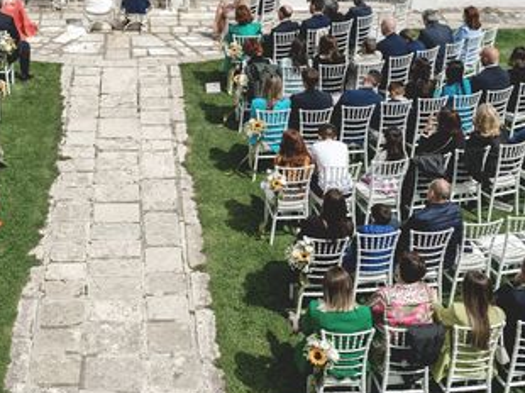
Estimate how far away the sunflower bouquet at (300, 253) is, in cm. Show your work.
Opposite edges: (301, 238), (301, 272)
Physical size ≈ 29.6 cm
Size in the image = 272 − 238 = 34 px
Focal length ≈ 970 px
Depth = focal length × physical size ÷ size in the image = 970 × 29.6 ÷ 34 = 844.5 cm
